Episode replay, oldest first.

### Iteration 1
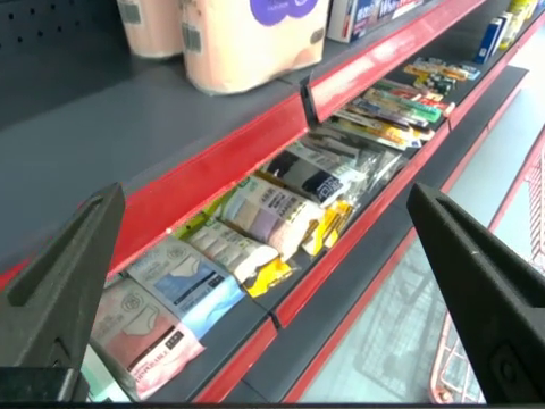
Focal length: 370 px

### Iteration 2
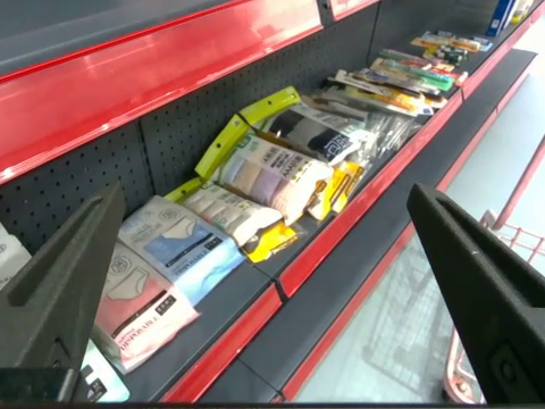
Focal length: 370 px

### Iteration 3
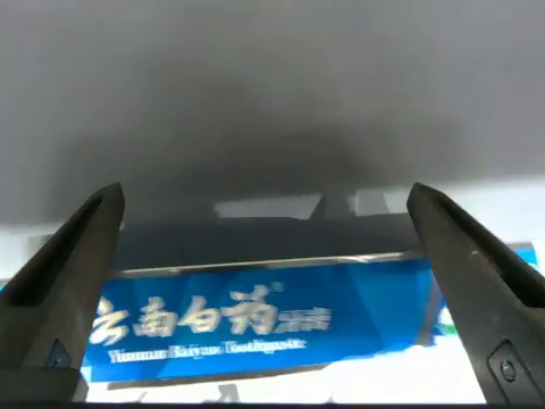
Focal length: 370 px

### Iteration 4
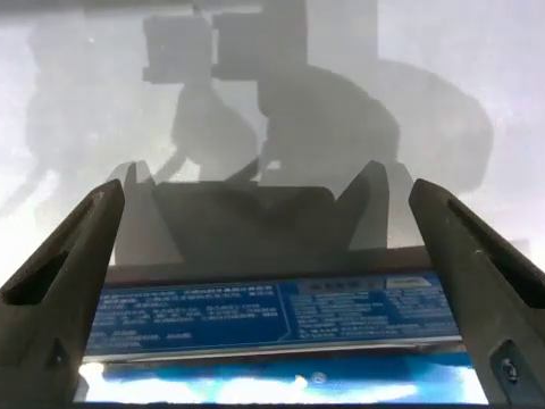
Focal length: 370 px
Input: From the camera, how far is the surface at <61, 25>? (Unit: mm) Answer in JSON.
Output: {"answer_mm": 145}
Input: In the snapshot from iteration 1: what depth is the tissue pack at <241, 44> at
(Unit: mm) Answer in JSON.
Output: {"answer_mm": 319}
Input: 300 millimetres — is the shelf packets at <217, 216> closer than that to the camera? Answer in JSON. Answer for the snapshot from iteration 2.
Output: {"answer": false}
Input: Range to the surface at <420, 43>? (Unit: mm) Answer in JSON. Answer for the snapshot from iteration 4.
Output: {"answer_mm": 151}
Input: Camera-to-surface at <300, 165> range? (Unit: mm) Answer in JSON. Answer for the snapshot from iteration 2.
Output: {"answer_mm": 679}
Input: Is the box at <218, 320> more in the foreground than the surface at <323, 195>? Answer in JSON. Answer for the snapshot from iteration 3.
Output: {"answer": true}
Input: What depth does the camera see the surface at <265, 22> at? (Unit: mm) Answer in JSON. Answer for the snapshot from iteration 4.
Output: {"answer_mm": 149}
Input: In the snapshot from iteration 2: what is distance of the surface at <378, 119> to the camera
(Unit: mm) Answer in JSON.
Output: {"answer_mm": 847}
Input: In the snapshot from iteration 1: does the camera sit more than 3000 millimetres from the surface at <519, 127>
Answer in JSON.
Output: {"answer": false}
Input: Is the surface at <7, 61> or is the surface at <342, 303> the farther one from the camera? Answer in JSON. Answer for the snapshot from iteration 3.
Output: {"answer": "surface at <7, 61>"}
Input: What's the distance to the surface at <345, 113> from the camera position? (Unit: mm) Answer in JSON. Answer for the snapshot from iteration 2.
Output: {"answer_mm": 874}
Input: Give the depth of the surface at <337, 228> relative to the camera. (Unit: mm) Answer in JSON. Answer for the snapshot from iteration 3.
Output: {"answer_mm": 172}
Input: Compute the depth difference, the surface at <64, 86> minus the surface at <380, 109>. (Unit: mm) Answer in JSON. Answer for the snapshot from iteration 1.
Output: {"answer_mm": -838}
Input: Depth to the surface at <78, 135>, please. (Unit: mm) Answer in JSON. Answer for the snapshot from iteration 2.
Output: {"answer_mm": 188}
